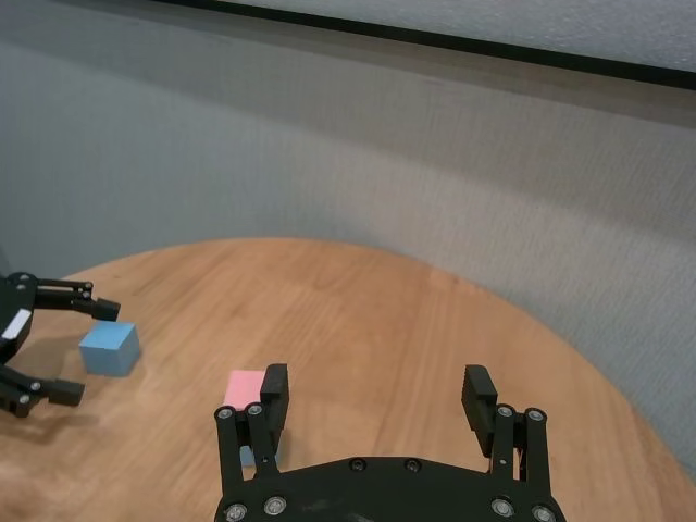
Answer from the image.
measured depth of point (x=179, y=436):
298 mm
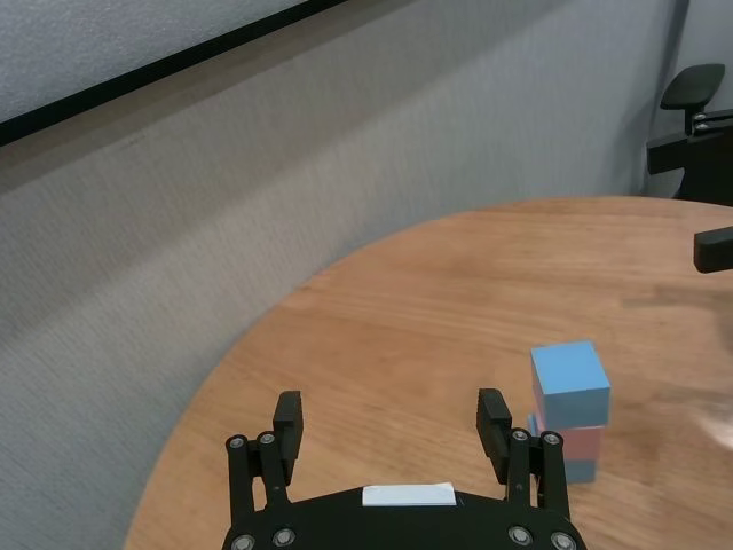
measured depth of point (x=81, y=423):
371 mm
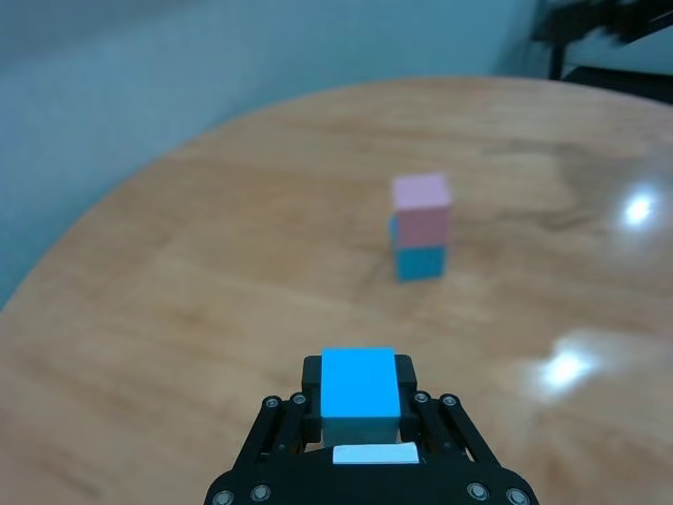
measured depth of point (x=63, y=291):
301 mm
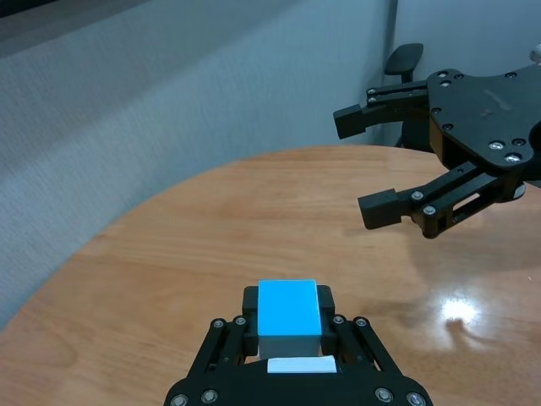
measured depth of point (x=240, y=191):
425 mm
